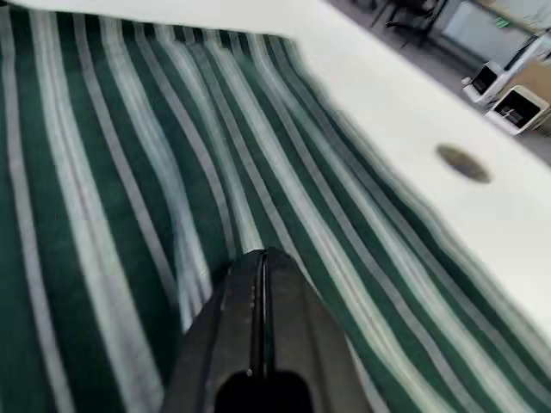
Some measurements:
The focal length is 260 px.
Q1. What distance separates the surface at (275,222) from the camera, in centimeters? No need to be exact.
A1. Its depth is about 13 centimeters.

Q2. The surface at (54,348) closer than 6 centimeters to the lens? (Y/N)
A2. N

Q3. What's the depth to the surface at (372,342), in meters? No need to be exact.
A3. Close to 0.11 meters.

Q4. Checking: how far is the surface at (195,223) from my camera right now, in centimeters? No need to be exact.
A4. It's 10 centimeters away.

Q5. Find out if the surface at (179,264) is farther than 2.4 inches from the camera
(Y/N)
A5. Y

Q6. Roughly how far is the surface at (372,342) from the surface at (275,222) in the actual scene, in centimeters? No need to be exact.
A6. About 7 centimeters apart.

